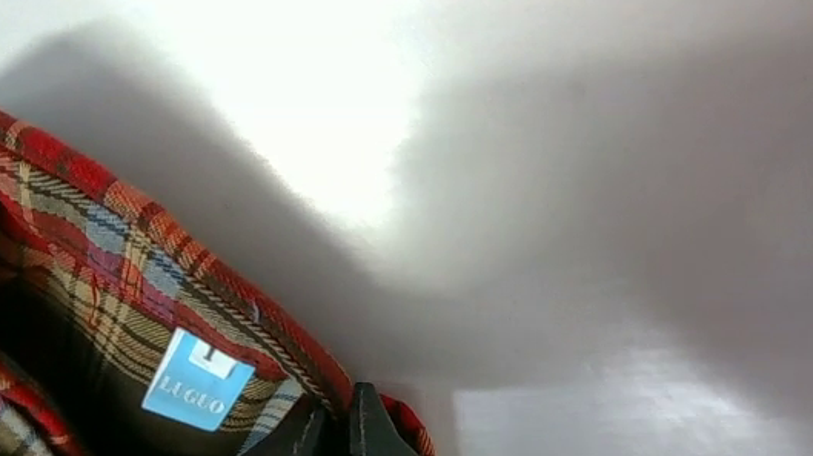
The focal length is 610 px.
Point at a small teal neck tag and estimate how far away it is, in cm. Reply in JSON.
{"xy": [195, 386], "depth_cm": 14.9}
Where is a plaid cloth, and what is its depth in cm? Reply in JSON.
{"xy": [33, 258], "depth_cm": 14.9}
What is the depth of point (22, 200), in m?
0.133
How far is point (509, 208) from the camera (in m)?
0.128
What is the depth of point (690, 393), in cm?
13.6
